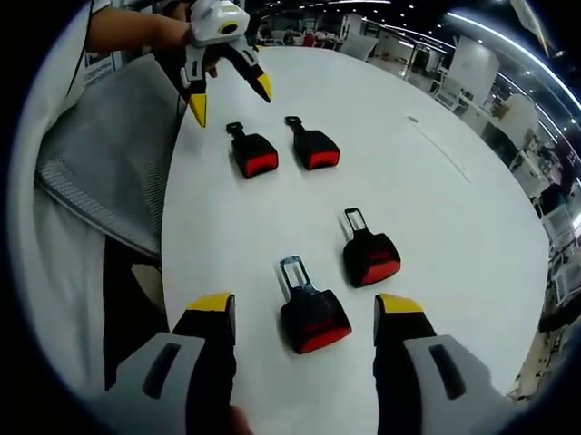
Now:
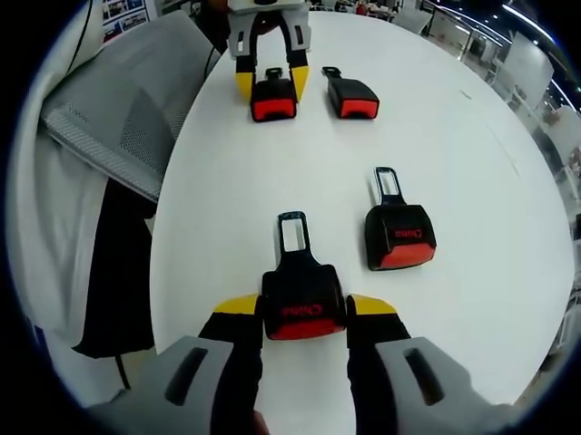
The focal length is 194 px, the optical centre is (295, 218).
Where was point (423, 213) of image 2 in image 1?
[386, 238]
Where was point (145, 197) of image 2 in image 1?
[145, 254]
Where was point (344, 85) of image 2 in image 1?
[308, 138]
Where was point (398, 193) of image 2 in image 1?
[364, 227]
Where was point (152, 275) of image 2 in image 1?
[169, 325]
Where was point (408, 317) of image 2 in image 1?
hidden
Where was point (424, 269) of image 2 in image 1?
[395, 279]
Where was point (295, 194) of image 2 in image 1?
[284, 240]
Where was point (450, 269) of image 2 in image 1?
[417, 274]
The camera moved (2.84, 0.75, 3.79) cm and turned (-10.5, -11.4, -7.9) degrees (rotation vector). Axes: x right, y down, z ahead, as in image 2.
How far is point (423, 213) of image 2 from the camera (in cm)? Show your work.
In image 1: (386, 238)
Lens distortion: too large to triangulate
Depth by eye ≈ 12.6 cm
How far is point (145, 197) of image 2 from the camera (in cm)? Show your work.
In image 1: (145, 254)
Lens distortion: too large to triangulate
Depth by eye ≈ 16.4 cm
